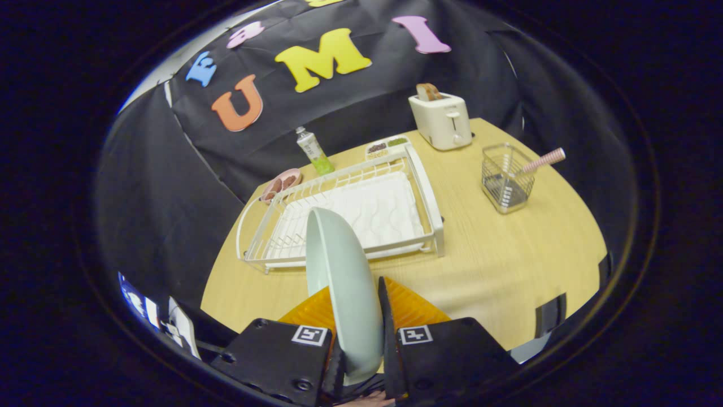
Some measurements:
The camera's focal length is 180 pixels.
**Which of the pink dish @ (286,181) and pixel (308,319) is at the front, depth-wise?**
Pixel (308,319).

**How far back from the lens is the small green bottle @ (314,150) (cm)?**
53.7 cm.

**Quick check: how far is pixel (439,246) from pixel (257,268) (cm)?**
42.8 cm.

**Which one is closer to the lens, the white toaster @ (441,120) or pixel (489,273), in this image?**
Pixel (489,273).

**how far between the white toaster @ (441,120) and the small green bottle @ (314,150)
In cm, please.**
39.5 cm.

